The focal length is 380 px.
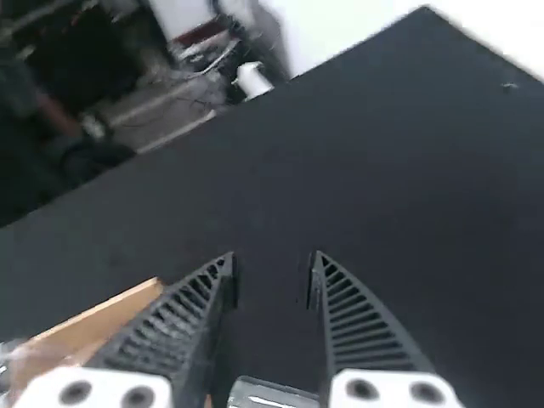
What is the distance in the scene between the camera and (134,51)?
1654 mm

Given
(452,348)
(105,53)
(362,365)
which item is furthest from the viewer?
(105,53)

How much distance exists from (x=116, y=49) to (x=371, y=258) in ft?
5.10

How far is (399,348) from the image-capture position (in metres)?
0.09

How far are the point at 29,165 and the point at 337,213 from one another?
678 millimetres

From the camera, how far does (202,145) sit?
53.0cm

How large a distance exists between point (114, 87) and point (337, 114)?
143.5 cm

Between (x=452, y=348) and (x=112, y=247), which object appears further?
(x=112, y=247)

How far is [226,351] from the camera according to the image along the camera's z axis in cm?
38.1

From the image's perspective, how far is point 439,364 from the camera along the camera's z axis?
0.33 metres

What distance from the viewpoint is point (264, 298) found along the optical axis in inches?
15.70

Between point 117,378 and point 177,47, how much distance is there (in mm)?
1992

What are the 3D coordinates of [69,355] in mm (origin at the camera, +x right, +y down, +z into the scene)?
(-190, 150, 372)

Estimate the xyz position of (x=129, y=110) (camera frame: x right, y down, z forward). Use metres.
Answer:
(-0.620, -0.406, 1.751)

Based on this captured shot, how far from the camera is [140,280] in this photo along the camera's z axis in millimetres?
444

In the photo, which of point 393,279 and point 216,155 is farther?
point 216,155

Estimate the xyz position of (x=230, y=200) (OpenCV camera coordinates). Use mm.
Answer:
(-44, 1, 473)

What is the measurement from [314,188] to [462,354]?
0.22 metres

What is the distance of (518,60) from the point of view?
1.542ft

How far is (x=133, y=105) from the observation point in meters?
1.76

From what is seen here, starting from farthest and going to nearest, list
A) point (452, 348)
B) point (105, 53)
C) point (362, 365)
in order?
point (105, 53), point (452, 348), point (362, 365)

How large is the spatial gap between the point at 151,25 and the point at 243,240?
5.566 ft

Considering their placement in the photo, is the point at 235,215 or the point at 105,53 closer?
the point at 235,215
